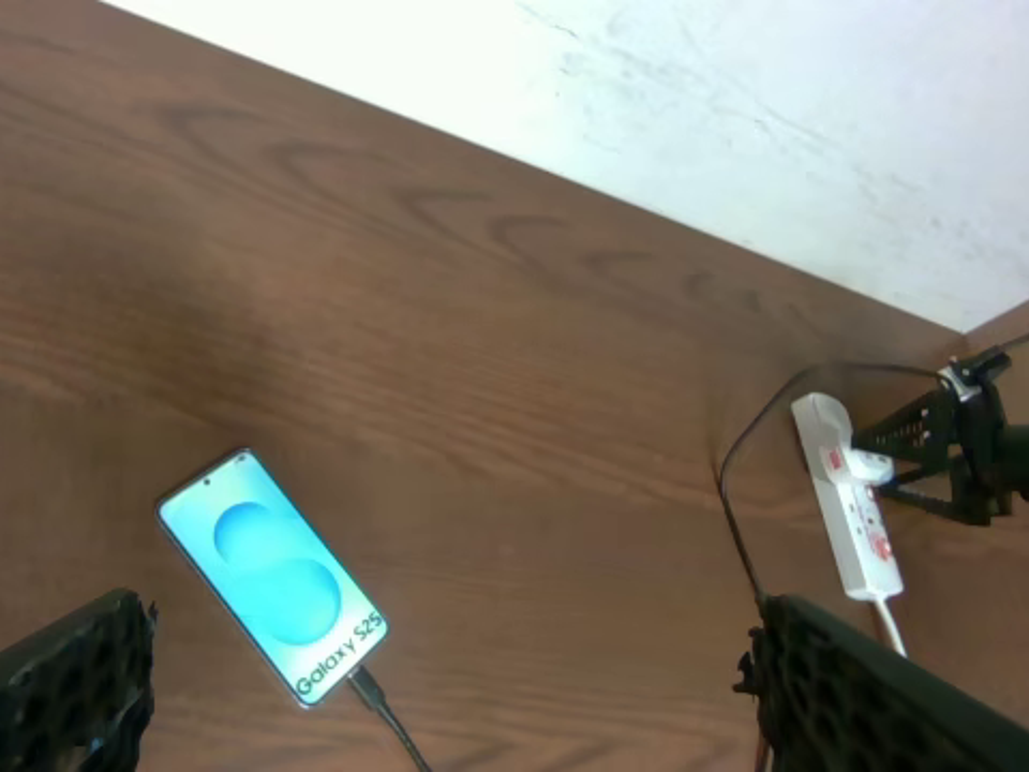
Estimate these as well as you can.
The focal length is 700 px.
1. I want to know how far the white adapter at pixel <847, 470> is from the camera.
The depth at the white adapter at pixel <847, 470> is 65.3 centimetres.
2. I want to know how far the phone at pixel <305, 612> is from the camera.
The depth at the phone at pixel <305, 612> is 40.7 centimetres.
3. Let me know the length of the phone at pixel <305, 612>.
Based on the photo, the length of the phone at pixel <305, 612> is estimated at 14.5 centimetres.
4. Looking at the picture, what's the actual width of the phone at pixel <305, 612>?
A grasp on the phone at pixel <305, 612> requires a jaw opening of about 6.6 centimetres.
